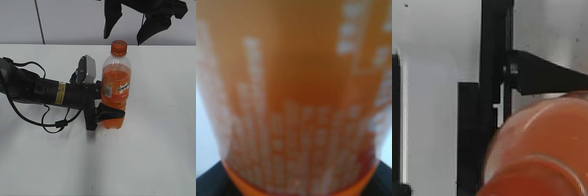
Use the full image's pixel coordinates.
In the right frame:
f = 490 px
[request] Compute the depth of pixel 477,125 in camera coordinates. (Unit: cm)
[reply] Approximately 25.7 centimetres.
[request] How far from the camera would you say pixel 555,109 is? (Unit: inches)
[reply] Approximately 6.9 inches.
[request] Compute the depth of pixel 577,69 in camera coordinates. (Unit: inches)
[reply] Approximately 14.2 inches.
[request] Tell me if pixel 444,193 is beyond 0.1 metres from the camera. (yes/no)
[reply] Yes.
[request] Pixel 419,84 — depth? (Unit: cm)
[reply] Approximately 19.3 centimetres.
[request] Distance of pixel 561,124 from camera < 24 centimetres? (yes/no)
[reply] Yes.
